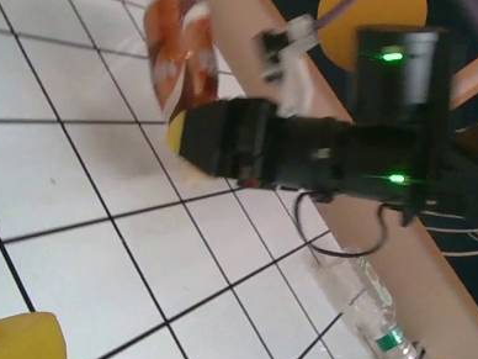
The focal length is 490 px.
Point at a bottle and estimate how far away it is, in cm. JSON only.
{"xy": [354, 288], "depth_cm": 68.6}
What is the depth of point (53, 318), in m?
0.093
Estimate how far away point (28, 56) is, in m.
0.447
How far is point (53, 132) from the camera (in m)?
0.417
